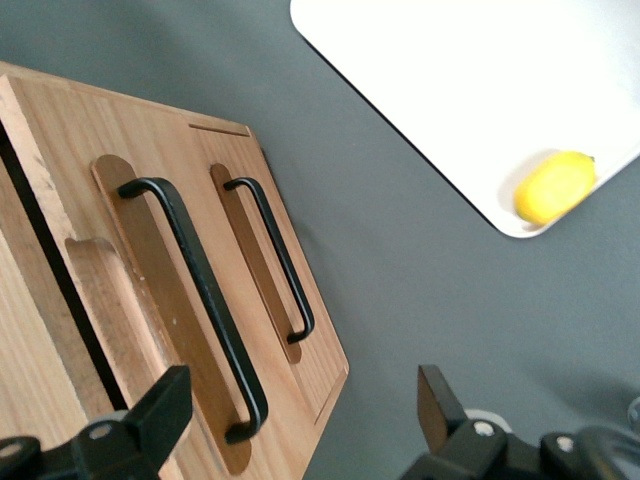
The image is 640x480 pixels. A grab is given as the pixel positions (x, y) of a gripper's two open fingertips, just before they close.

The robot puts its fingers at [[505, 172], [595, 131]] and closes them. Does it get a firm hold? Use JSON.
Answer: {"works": false, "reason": "slips"}

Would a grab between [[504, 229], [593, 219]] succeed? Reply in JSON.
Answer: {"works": false, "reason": "slips"}

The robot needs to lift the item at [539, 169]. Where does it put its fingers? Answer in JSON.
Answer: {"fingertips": [[525, 161], [574, 211]]}

